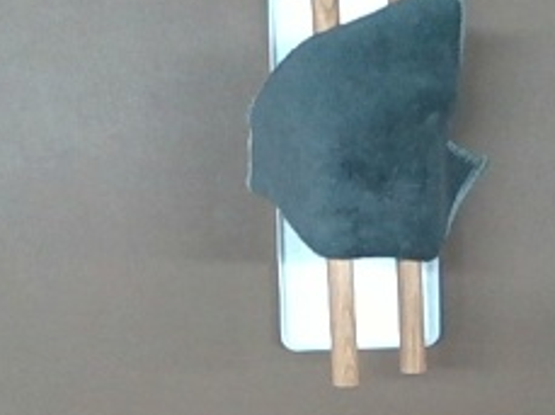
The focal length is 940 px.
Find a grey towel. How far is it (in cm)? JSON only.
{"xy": [355, 156], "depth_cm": 49.2}
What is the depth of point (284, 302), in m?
0.63
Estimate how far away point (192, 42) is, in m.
0.62
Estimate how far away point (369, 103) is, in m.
0.49
